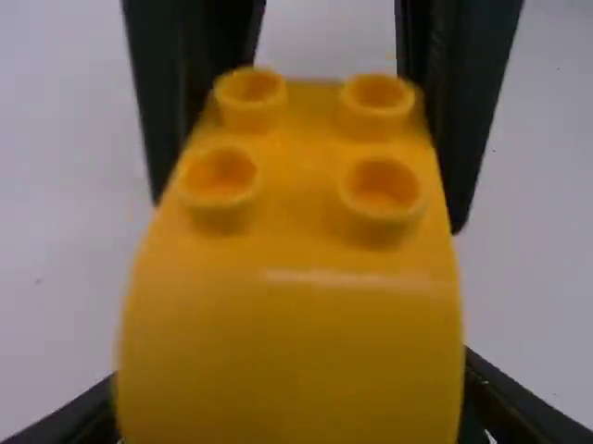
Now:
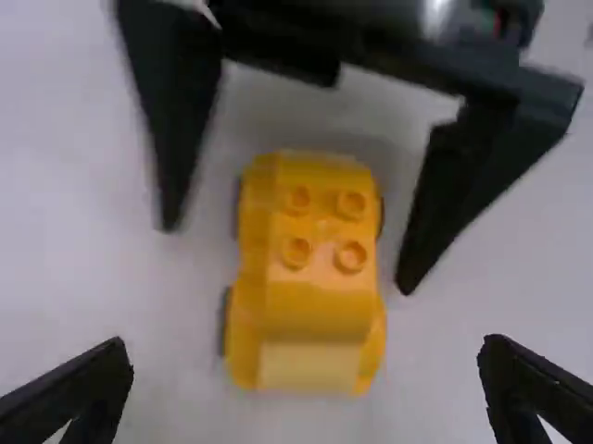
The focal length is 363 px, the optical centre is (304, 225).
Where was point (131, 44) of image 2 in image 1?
moved
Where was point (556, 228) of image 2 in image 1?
out of view
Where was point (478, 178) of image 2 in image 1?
moved
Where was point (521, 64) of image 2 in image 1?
moved
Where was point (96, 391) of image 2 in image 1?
on the gripper
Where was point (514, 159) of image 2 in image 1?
moved
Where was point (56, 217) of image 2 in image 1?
out of view
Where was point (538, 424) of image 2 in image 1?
on the gripper
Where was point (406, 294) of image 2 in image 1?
on the gripper
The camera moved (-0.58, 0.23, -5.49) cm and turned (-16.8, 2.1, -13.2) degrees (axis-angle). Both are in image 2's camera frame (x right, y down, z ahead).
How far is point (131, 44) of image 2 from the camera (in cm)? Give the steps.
Match in image 1: it moved, so can't triangulate
Estimated depth ~ 10.2 cm
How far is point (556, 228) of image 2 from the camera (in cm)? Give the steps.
Match in image 1: out of view, so can't triangulate
Estimated depth ~ 18.5 cm
